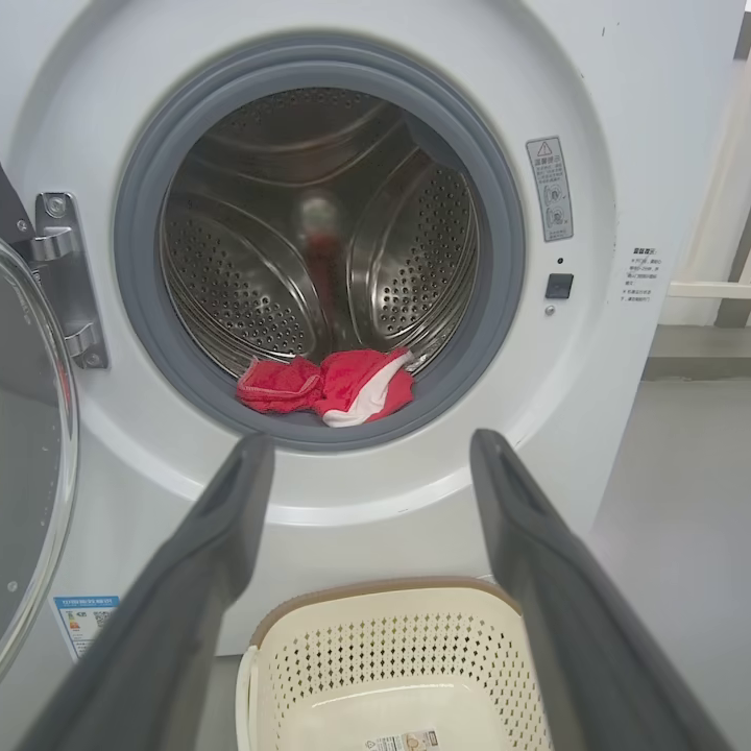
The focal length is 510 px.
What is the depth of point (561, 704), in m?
0.063
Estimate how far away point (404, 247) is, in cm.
75.4
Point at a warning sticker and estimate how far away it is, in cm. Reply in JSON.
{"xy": [543, 149], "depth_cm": 40.0}
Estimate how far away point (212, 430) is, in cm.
48.5
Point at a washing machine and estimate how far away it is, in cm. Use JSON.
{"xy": [66, 201], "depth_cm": 37.6}
